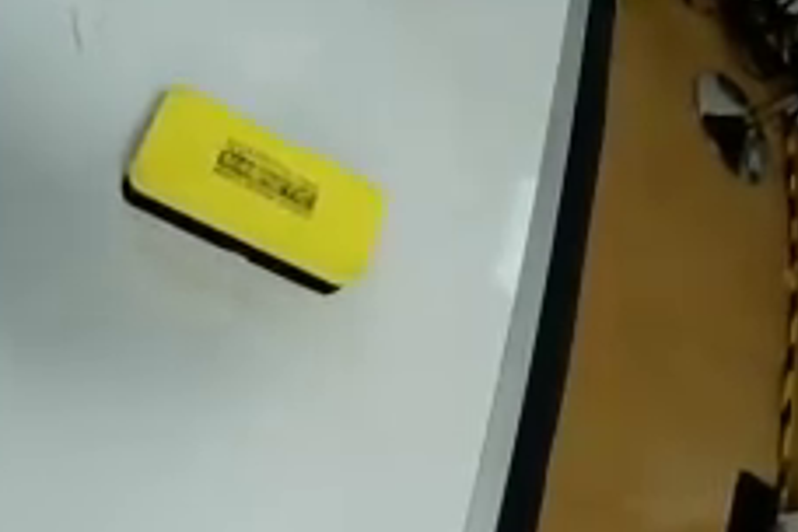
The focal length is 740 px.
The span of the yellow eraser at (211, 173) along its longest direction is 4 inches.
The distance between the lens and the yellow eraser at (211, 173) is 12 inches.
